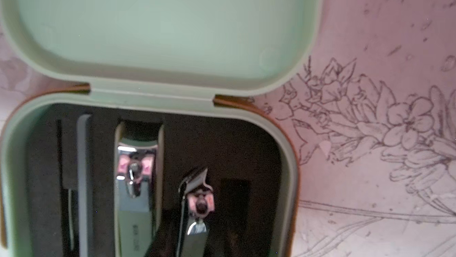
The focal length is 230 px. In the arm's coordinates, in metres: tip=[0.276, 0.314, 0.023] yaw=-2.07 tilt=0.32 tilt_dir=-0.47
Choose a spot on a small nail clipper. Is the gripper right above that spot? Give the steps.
Small nail clipper: pixel (192, 243)
Going straight down, the gripper lands at: (200, 232)
Offset right in the image ≈ -0.004 m
Offset up in the image ≈ -0.006 m
Image right, in the arm's axes = (cos(yaw), sin(yaw)) = (cos(-2.07), sin(-2.07)) = (-0.479, -0.878)
Image up, in the arm's axes = (-sin(yaw), cos(yaw)) = (0.878, -0.479)
Move = offset right * image right + offset up * image up = -0.004 * (-0.479, -0.878) + (-0.006) * (0.878, -0.479) = (-0.003, 0.006) m
Goal = tip + move = (0.276, 0.314) + (-0.003, 0.006) = (0.273, 0.320) m
Length of the move = sqrt((-0.003)^2 + 0.006^2) = 0.007 m
Lined up (within 0.02 m)? 0.007 < 0.02, so yes
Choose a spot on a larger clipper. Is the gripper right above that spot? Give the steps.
Larger clipper: pixel (137, 203)
Going straight down, the gripper lands at: (200, 232)
Offset right in the image ≈ -0.026 m
Offset up in the image ≈ 0.012 m
Image right, in the arm's axes = (cos(yaw), sin(yaw)) = (cos(-2.07), sin(-2.07)) = (-0.479, -0.878)
Image up, in the arm's axes = (-sin(yaw), cos(yaw)) = (0.878, -0.479)
Move = offset right * image right + offset up * image up = -0.026 * (-0.479, -0.878) + 0.012 * (0.878, -0.479) = (0.023, 0.017) m
Goal = tip + move = (0.276, 0.314) + (0.023, 0.017) = (0.299, 0.331) m
Length of the move = sqrt(0.023^2 + 0.017^2) = 0.029 m
Lined up (within 0.02 m)? 0.029 >= 0.02, so no
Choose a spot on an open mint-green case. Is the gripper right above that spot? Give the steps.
Open mint-green case: pixel (11, 185)
Going straight down, the gripper lands at: (200, 232)
Offset right in the image ≈ -0.077 m
Offset up in the image ≈ 0.018 m
Image right, in the arm's axes = (cos(yaw), sin(yaw)) = (cos(-2.07), sin(-2.07)) = (-0.479, -0.878)
Image up, in the arm's axes = (-sin(yaw), cos(yaw)) = (0.878, -0.479)
Move = offset right * image right + offset up * image up = -0.077 * (-0.479, -0.878) + 0.018 * (0.878, -0.479) = (0.053, 0.059) m
Goal = tip + move = (0.276, 0.314) + (0.053, 0.059) = (0.329, 0.373) m
Length of the move = sqrt(0.053^2 + 0.059^2) = 0.079 m
Lined up (within 0.02 m)? 0.079 >= 0.02, so no
